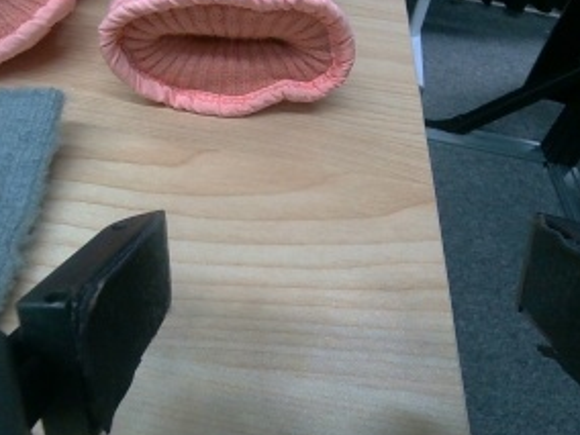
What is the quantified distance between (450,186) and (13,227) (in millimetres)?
1095

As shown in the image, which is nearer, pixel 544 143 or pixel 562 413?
pixel 562 413

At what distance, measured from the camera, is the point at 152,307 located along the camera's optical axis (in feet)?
0.286

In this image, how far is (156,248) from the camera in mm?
89

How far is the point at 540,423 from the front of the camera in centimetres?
74.7

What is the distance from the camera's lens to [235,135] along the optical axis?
0.185 m

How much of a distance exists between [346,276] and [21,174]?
108mm

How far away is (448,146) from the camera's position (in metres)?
1.223

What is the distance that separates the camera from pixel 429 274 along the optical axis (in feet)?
0.490

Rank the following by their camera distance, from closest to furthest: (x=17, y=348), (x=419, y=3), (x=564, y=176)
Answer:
(x=17, y=348), (x=564, y=176), (x=419, y=3)

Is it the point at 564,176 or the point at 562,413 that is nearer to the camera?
the point at 562,413

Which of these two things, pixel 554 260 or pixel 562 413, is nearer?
pixel 554 260

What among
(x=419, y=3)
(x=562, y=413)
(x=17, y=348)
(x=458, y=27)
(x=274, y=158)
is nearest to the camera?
(x=17, y=348)

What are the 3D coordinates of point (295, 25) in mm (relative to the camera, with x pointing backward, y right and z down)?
(-171, 2, -74)

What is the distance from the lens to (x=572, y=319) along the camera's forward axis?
0.078 m

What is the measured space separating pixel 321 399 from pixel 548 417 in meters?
0.831

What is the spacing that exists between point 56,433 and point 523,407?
87.6 cm

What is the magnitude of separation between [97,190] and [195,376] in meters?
0.077

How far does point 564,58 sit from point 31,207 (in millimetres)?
1370

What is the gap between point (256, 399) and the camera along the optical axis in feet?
0.379

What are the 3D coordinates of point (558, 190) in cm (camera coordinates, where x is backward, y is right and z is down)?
(-114.3, 70.4, -7.0)

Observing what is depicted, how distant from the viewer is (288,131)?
0.629ft

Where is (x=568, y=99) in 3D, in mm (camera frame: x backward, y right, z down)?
(-1150, 737, -314)
